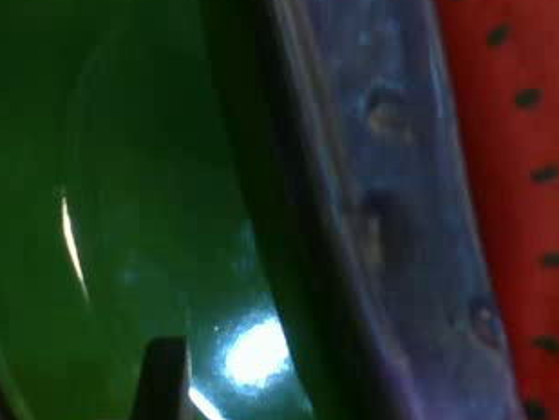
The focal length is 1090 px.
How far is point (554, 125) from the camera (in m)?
0.243
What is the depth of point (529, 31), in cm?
24.7
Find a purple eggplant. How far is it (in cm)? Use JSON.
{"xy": [364, 113], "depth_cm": 22.7}
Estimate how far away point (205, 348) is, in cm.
24.4
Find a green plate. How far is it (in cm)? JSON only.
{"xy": [107, 210], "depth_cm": 24.5}
